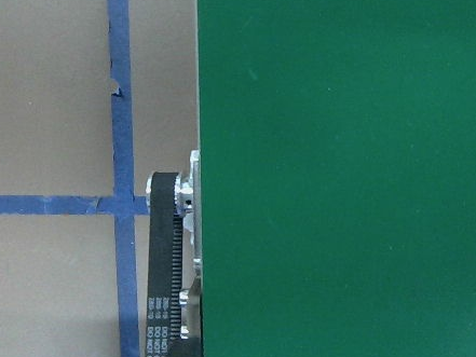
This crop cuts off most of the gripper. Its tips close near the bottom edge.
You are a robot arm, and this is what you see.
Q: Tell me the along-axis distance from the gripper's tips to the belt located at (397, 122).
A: 1.5 in.
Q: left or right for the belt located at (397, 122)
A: Right.
